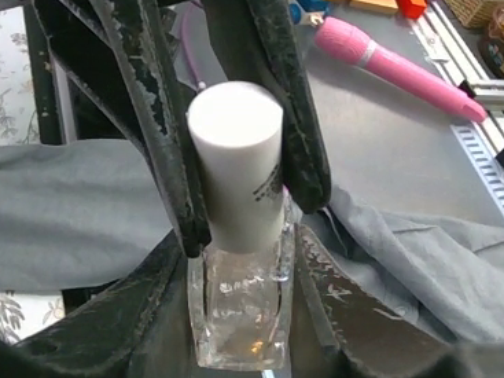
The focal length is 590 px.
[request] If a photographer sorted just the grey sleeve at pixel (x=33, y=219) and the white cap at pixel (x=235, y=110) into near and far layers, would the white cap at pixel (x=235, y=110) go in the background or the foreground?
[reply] The foreground
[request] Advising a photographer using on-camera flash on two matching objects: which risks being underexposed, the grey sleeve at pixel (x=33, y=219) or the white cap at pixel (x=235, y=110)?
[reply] The grey sleeve
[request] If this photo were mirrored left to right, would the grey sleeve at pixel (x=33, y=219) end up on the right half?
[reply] Yes
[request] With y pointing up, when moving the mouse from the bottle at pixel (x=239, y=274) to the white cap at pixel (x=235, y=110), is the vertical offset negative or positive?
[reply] Positive
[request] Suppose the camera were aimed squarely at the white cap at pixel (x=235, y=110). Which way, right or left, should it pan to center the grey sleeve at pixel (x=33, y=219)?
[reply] Left
